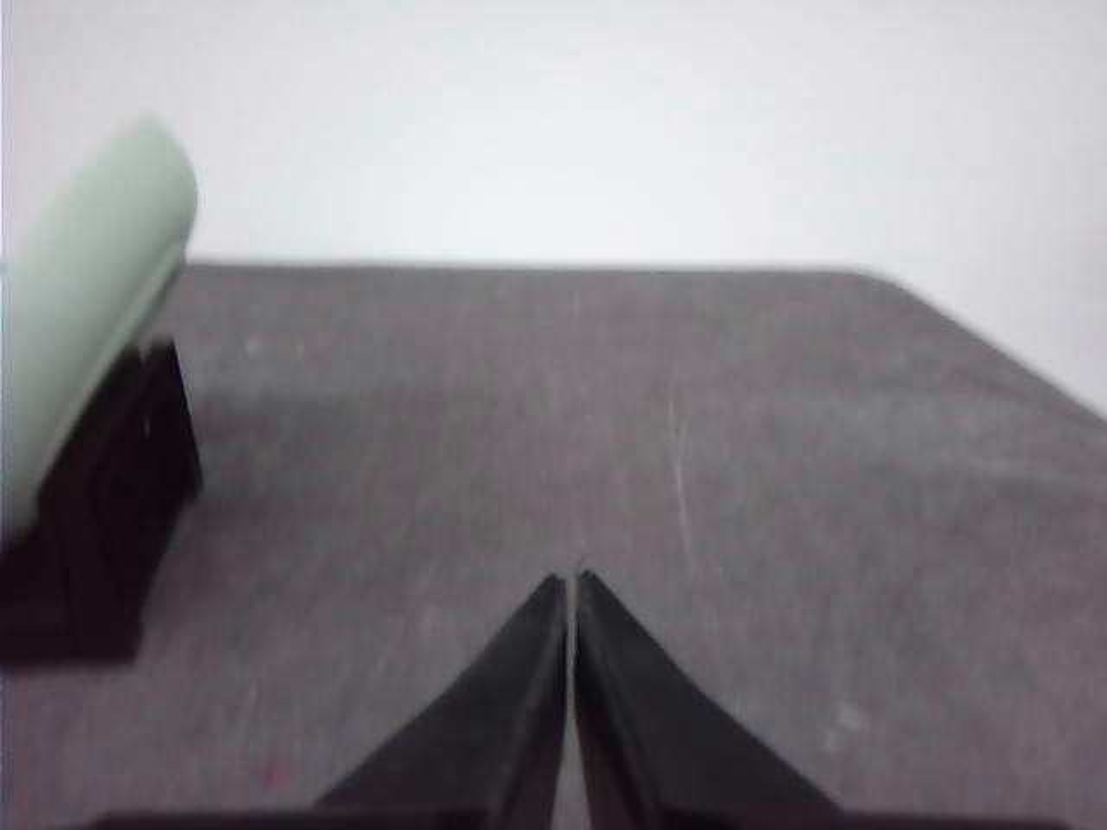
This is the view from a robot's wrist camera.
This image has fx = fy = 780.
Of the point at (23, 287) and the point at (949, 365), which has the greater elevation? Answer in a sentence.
Of the point at (23, 287) and the point at (949, 365), the point at (23, 287) is higher.

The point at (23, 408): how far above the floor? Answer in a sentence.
Relative to the floor, the height of the point at (23, 408) is 11.3 centimeters.

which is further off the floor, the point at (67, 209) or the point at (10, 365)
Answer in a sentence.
Of the point at (67, 209) and the point at (10, 365), the point at (67, 209) is higher.

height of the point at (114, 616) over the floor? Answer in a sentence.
The point at (114, 616) is 2.0 centimeters above the floor.

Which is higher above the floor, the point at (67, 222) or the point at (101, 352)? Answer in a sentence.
The one that's higher is the point at (67, 222).

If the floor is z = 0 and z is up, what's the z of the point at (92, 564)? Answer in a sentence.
The point at (92, 564) is 4.3 centimeters above the floor.

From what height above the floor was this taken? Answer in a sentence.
The camera is 22.1 centimeters above the floor.

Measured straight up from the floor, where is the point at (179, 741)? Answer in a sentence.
Measured up from the floor, the point at (179, 741) is at 0.0 centimeters.

